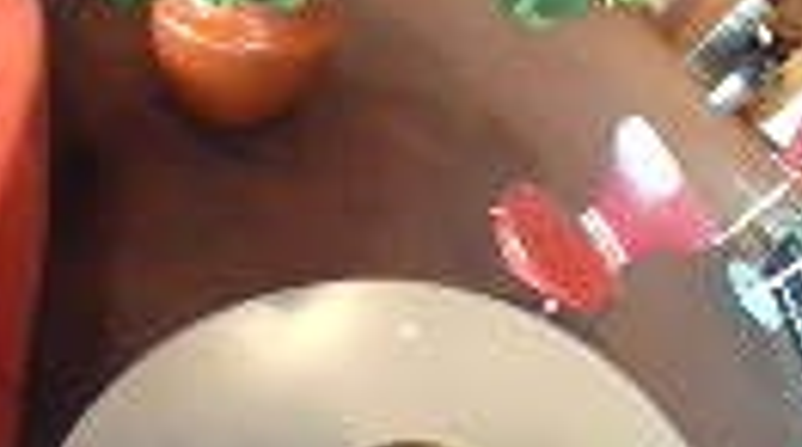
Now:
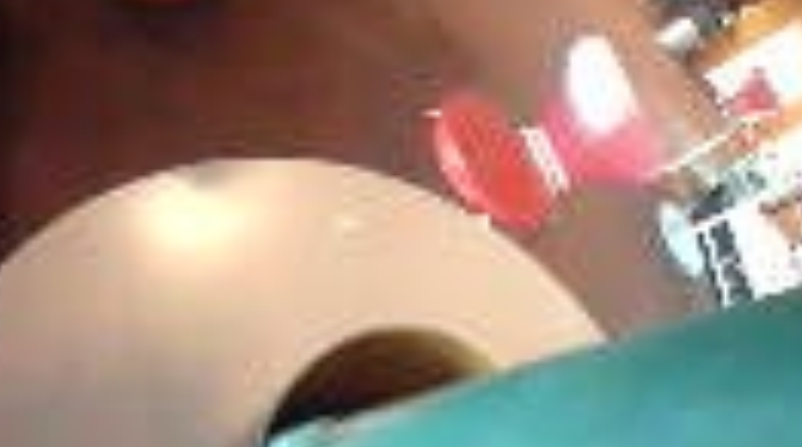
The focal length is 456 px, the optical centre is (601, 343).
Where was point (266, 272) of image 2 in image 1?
[341, 378]
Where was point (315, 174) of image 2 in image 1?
[376, 289]
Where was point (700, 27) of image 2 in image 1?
[749, 81]
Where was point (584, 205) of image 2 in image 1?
[646, 279]
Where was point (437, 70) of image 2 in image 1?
[494, 165]
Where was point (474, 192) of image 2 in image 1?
[539, 280]
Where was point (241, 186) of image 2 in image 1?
[316, 308]
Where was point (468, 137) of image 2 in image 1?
[528, 228]
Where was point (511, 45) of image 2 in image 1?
[561, 132]
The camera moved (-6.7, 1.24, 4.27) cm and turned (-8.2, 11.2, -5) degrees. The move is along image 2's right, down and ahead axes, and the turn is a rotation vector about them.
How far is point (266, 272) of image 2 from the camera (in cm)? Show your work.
Same point in image 1: (341, 378)
Lens distortion: too large to triangulate
Depth ≈ 34.2 cm
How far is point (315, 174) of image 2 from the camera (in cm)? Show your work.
Same point in image 1: (376, 289)
Lens distortion: too large to triangulate
Depth ≈ 40.3 cm
